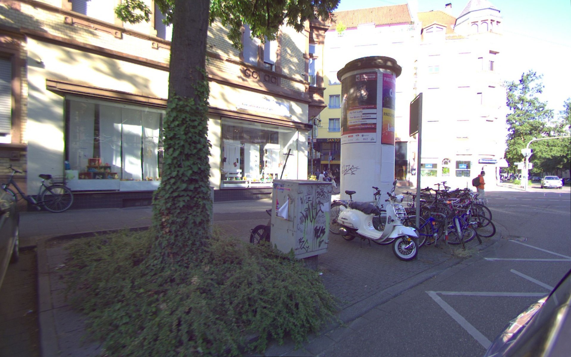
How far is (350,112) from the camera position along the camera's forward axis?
24.7 feet

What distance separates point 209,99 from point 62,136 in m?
6.94

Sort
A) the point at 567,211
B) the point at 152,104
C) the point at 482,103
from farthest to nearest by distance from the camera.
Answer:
1. the point at 482,103
2. the point at 567,211
3. the point at 152,104

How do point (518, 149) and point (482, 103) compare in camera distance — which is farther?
point (518, 149)

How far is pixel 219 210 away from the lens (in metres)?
9.17

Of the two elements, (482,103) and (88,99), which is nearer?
(88,99)

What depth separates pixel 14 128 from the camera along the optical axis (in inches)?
300

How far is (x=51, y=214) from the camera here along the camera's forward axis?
7.30m

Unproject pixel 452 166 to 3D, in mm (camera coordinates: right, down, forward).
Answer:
(18916, -883, 32661)

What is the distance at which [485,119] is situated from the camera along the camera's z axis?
1237 inches

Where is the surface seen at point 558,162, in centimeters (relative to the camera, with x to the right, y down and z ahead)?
(7185, -316, 7666)

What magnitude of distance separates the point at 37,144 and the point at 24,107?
3.25 feet

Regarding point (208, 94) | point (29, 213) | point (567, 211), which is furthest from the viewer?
point (567, 211)

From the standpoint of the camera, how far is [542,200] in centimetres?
1580

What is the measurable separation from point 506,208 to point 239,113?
12.0 m

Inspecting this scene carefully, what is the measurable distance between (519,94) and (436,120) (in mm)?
38061

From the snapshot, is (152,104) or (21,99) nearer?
(21,99)

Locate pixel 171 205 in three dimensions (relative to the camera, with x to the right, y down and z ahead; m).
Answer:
(-1.17, 0.31, 3.14)

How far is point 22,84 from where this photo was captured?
769 centimetres

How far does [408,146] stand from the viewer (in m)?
33.5

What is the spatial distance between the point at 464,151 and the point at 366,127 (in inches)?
1200

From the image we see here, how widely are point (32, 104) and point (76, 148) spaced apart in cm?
154

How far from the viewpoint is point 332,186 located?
14.2 ft
